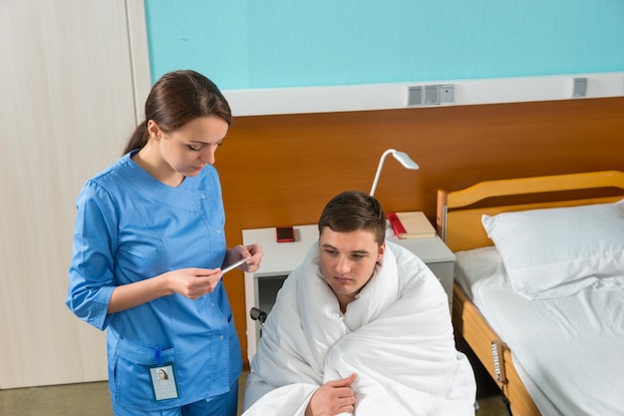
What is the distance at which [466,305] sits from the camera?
2.98 metres

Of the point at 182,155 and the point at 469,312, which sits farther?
the point at 469,312

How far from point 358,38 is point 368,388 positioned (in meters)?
1.62

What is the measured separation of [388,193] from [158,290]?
1683 mm

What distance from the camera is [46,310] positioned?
321 centimetres

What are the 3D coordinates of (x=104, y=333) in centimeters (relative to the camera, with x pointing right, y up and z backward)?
(-96, -58, -328)

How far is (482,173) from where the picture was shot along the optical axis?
3324mm

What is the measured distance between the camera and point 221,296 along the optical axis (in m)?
2.12

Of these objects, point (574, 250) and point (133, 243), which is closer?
point (133, 243)

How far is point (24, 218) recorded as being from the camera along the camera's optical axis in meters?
3.08

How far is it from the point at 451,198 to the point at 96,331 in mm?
1731

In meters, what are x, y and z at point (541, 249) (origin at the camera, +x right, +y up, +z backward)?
(0.96, -0.17, -2.95)

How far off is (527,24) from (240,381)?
2.11 m

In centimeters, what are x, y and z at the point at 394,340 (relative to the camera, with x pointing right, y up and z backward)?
(24, -39, -206)

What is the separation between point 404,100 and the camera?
10.1ft

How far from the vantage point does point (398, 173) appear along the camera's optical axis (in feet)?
10.7

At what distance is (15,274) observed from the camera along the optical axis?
3.14 metres

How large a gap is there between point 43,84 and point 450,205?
1811 millimetres

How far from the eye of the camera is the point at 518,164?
11.0ft

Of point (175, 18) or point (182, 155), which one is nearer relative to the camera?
point (182, 155)

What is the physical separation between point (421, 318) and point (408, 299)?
0.22ft
